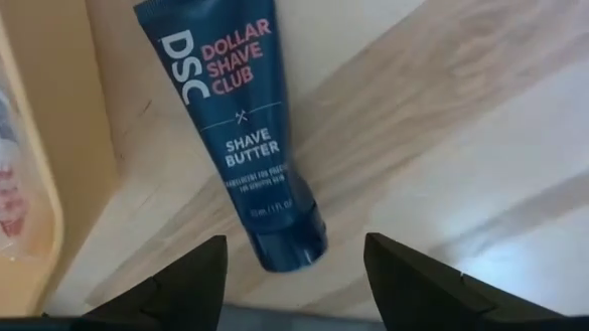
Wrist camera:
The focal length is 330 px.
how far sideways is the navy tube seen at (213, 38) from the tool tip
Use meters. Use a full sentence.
The left/right gap between the gripper fingers and the navy tube seen at (213, 38) measures 0.026 meters to the left.
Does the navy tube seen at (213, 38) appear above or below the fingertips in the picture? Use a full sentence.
The navy tube seen at (213, 38) appears above the fingertips in the picture.
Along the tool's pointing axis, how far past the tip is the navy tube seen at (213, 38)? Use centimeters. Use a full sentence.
The axial distance from the jaws to the navy tube seen at (213, 38) is 0.7 centimeters.
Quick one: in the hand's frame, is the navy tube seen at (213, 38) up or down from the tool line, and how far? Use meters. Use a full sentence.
The gripper's vertical error to the navy tube seen at (213, 38), expressed in its own frame, is 0.063 meters up.
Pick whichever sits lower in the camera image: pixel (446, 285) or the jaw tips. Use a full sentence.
In the camera image, pixel (446, 285) appears lower than the jaw tips.
